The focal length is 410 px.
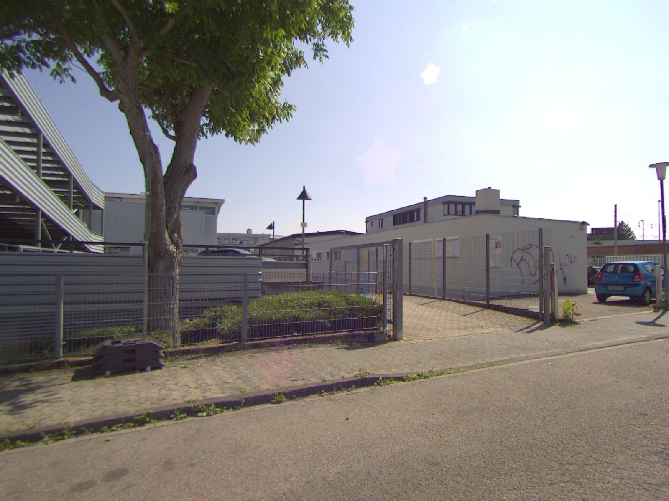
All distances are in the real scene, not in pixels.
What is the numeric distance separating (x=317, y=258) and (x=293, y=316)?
3344cm

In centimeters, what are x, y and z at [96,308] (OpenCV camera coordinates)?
(-561, 131, 988)

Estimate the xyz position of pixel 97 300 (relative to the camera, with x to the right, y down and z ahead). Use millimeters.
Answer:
(-5578, 1137, 9871)

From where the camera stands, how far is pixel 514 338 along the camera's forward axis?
803 cm

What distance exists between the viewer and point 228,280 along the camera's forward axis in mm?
11230

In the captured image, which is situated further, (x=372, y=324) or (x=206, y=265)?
(x=206, y=265)

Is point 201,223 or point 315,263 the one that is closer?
point 315,263

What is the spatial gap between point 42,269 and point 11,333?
1433 millimetres

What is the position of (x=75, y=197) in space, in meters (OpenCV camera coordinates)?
(-16.92, -3.32, 27.51)

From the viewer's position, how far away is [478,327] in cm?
918

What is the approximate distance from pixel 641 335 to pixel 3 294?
13434mm

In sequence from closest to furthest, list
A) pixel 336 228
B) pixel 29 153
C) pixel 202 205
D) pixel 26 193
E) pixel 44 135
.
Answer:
pixel 26 193 → pixel 44 135 → pixel 29 153 → pixel 336 228 → pixel 202 205

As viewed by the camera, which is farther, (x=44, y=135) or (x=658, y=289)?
(x=44, y=135)

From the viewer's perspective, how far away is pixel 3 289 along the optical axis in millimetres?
8936

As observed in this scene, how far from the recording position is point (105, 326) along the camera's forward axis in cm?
876

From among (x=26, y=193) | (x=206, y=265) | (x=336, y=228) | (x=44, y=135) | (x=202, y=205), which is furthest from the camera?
(x=202, y=205)

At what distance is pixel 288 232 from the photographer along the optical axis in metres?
51.3

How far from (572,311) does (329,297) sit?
252 inches

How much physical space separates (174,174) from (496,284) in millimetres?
14190

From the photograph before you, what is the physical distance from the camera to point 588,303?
12.8 metres

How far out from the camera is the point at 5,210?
18.1 metres

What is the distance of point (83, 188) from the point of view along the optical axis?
25031mm

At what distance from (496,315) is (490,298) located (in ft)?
14.2
